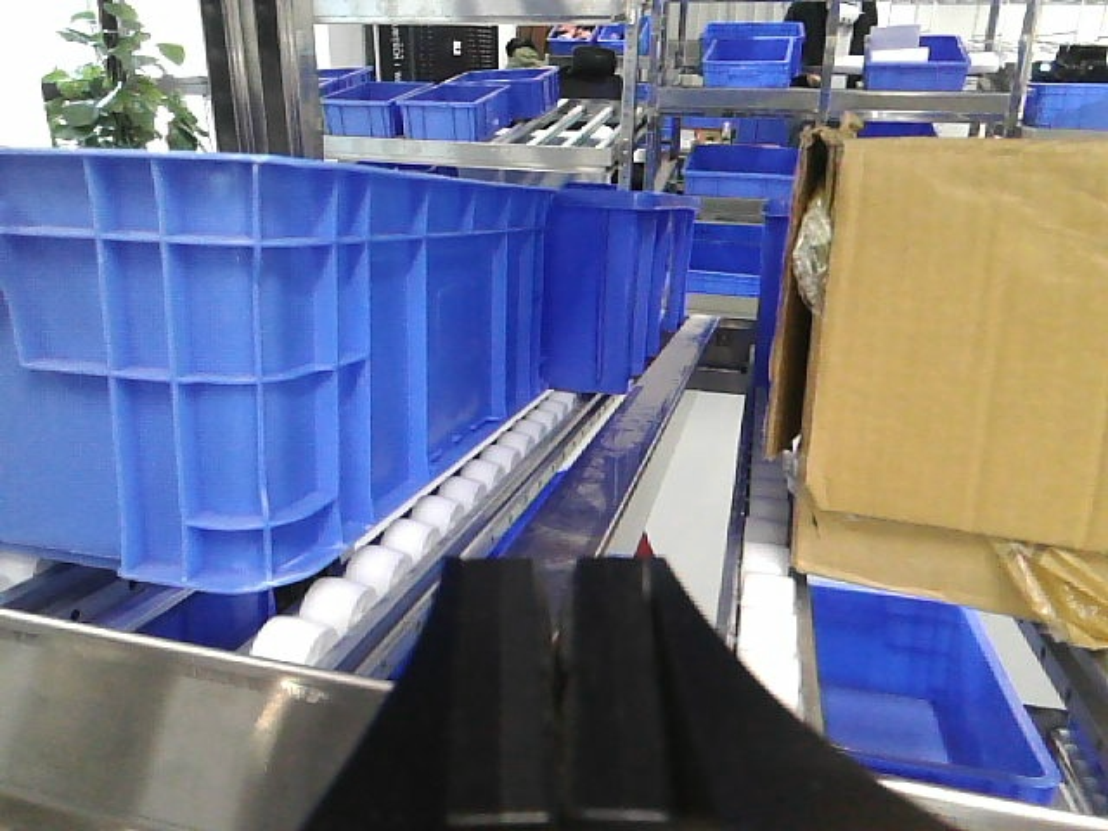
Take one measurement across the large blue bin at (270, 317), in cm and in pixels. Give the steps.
Actual span ≈ 17.9 cm
Edges: (260, 589), (276, 158)
Span in pixels = √((276 - 260)² + (589 - 158)²) = 431 px
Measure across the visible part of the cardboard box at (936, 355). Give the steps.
Actual span ≈ 21.4 cm
Edges: (936, 139), (936, 598)
Span in pixels = 598 - 139 = 459 px
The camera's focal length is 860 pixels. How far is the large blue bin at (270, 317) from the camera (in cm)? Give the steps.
Depth = focal length × actual span / span in pixels = 860 × 17.9 / 431 = 35.7 cm
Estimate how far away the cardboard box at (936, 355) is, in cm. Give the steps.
Depth = focal length × actual span / span in pixels = 860 × 21.4 / 459 = 40.1 cm
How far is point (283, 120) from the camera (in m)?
1.036
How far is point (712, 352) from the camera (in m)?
1.226
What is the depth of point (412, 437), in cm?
49.3
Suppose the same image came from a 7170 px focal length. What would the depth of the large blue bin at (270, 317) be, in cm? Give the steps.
Depth = focal length × actual span / span in pixels = 7170 × 17.9 / 431 = 297.8 cm
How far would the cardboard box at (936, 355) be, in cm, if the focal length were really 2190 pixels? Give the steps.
Depth = focal length × actual span / span in pixels = 2190 × 21.4 / 459 = 102.1 cm
